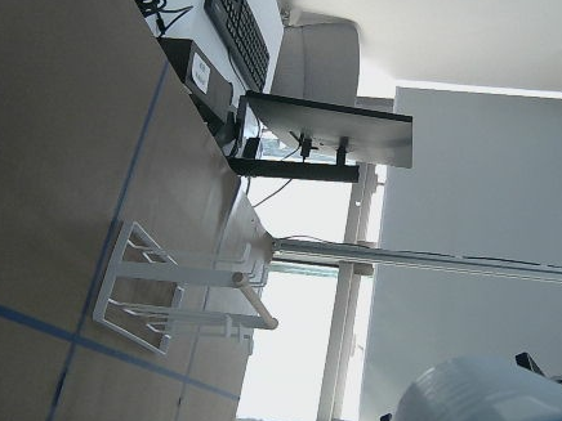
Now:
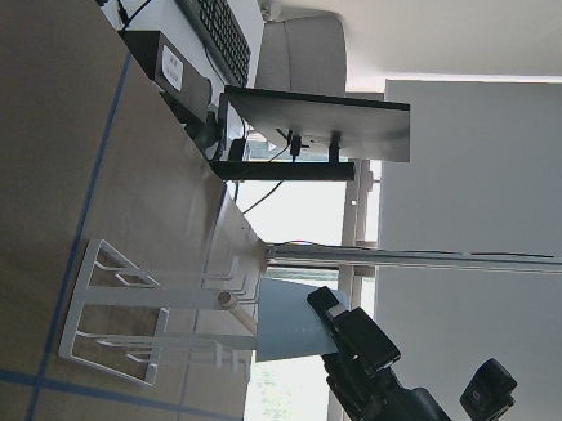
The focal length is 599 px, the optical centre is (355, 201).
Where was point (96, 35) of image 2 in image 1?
[139, 43]
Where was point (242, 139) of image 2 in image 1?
[257, 138]
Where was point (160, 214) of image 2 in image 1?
[182, 203]
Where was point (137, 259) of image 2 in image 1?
[161, 240]
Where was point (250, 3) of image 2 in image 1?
[272, 11]
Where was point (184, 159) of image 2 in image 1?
[206, 154]
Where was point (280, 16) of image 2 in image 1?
[298, 21]
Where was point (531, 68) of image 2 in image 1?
[538, 84]
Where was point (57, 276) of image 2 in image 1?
[96, 250]
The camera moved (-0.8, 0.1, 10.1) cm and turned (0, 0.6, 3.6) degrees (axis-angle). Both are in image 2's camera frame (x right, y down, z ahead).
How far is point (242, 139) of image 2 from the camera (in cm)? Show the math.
Same point in image 1: (257, 138)
Lens distortion: small
Corrected for the turn = (257, 138) rotated by (0, -0.6, -3.6) degrees = (247, 144)
Shift in x = 247 - 242 = 5 px, too small to triangulate
Estimated depth ≈ 150.2 cm
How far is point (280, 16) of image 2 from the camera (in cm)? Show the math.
Same point in image 1: (298, 21)
Lens distortion: small
Corrected for the turn = (298, 21) rotated by (0, -0.6, -3.6) degrees = (280, 25)
Shift in y = 25 - 16 = 9 px, too small to triangulate
Estimated depth ≈ 256.0 cm
